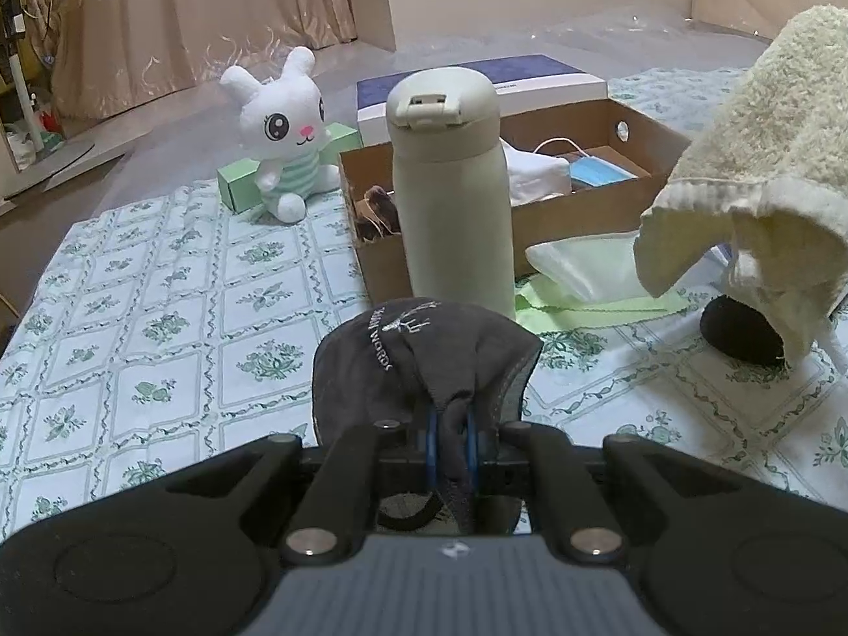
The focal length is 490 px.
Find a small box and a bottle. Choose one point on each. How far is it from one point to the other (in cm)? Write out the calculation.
Small box: pixel (238, 188), depth ~ 54.9 cm
Bottle: pixel (451, 185), depth ~ 24.7 cm
Difference across the image ~ 27.4 cm
Depth difference = 54.9 - 24.7 = 30.2 cm
Total distance = sqrt(difference across the image**2 + depth difference**2) = sqrt(27.4**2 + 30.2**2) = 40.8 cm
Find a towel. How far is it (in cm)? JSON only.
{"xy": [798, 176], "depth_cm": 14.9}
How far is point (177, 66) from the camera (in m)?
1.659
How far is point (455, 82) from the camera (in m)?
0.235
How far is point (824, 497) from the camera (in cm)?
19.0
